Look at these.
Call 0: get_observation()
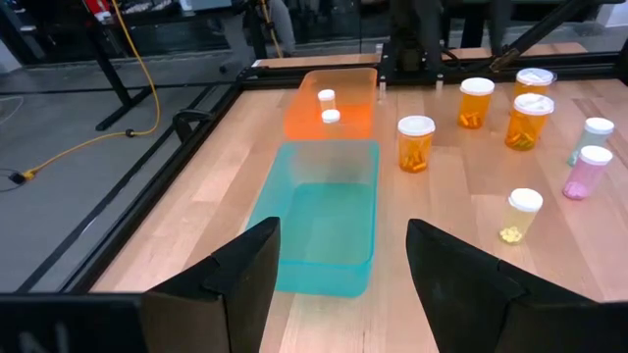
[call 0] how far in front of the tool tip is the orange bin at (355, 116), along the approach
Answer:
37.7 cm
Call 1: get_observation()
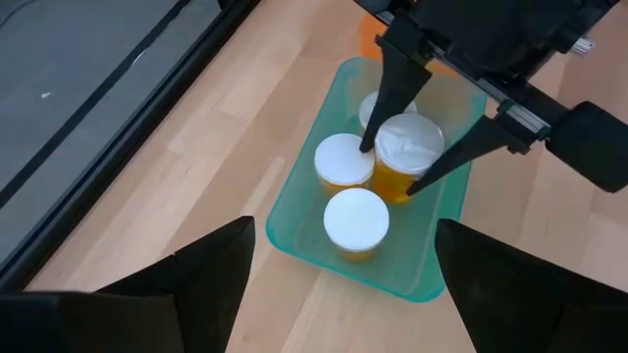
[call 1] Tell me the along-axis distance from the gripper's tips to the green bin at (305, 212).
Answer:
17.4 cm
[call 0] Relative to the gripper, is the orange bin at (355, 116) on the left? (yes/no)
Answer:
No
